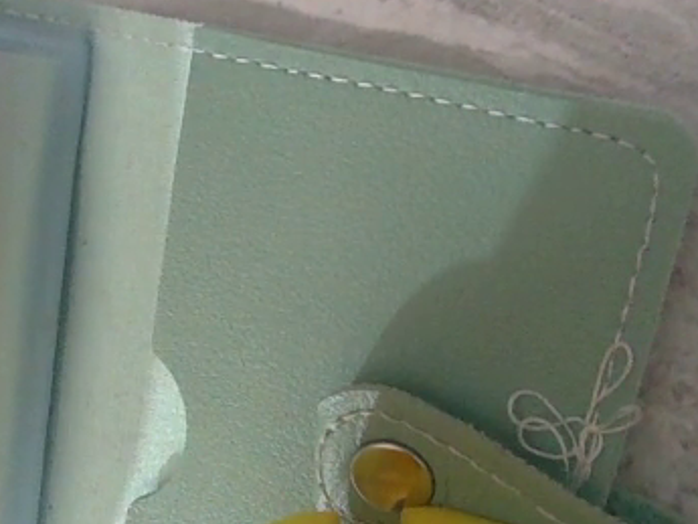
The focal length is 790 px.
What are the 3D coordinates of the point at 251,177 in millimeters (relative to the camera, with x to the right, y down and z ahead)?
(-12, -10, 94)

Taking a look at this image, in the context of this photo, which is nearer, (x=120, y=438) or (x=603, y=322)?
(x=603, y=322)

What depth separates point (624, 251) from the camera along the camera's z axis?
8.2 cm

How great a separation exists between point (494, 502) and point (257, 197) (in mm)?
44

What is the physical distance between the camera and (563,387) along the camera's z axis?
0.281ft

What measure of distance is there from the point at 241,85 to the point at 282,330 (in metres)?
0.030

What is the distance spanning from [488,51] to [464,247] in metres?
0.022

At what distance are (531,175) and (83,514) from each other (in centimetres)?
7.4

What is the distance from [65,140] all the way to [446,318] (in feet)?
0.166

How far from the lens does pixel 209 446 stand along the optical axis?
0.101m

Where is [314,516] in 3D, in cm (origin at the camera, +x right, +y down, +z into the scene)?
(-0.4, 2.8, 8.8)

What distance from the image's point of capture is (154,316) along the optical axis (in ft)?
0.330

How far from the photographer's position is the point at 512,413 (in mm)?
87

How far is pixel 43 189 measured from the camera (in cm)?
9.6

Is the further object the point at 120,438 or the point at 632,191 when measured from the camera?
the point at 120,438

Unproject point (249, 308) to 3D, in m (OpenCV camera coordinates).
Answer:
(-0.012, 0.006, 0.097)

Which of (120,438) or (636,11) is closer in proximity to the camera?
(636,11)

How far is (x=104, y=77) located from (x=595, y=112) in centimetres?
5.9

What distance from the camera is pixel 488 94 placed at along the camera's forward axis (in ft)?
0.280

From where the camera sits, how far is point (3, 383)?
9.9cm

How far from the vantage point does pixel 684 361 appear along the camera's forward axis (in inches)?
3.32
